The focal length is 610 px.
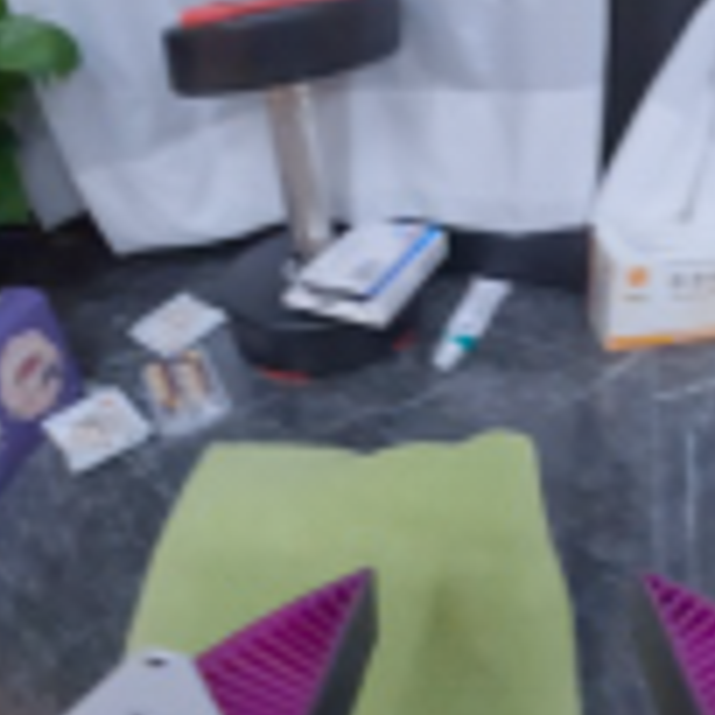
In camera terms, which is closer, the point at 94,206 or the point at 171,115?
the point at 171,115

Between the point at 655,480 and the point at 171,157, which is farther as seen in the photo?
the point at 171,157

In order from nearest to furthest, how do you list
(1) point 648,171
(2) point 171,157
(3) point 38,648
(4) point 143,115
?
(3) point 38,648 → (1) point 648,171 → (4) point 143,115 → (2) point 171,157

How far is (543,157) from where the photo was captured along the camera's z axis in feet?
1.35

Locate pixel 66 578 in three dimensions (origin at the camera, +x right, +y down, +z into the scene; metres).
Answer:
(-0.196, 0.138, 0.343)

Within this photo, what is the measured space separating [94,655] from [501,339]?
0.36 meters

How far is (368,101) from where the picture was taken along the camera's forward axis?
45.9 centimetres

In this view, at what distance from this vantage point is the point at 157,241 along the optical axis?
1.880 feet

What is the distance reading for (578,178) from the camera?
1.362 ft

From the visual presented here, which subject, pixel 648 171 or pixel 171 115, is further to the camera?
pixel 171 115

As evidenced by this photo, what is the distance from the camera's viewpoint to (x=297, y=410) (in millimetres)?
434

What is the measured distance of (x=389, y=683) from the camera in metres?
0.22

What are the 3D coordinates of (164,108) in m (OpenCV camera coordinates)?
(-0.175, -0.206, 0.476)

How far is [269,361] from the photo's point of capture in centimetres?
46.0

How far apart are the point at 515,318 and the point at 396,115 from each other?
18.9cm

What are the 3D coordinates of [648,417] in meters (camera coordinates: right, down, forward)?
(0.190, 0.040, 0.371)

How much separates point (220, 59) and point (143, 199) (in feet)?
0.80

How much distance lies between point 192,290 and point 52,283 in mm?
225

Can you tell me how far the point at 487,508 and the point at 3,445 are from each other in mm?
374

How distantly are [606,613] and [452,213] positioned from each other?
322 mm

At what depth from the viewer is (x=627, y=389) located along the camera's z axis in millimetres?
395

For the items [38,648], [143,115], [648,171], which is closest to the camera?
[38,648]

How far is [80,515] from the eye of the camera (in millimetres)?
385
